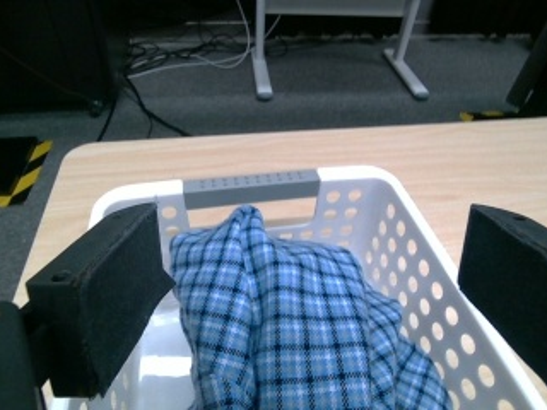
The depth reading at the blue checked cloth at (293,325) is 135 mm.
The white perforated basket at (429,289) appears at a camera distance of 188 mm.
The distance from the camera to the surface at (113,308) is 71 mm.
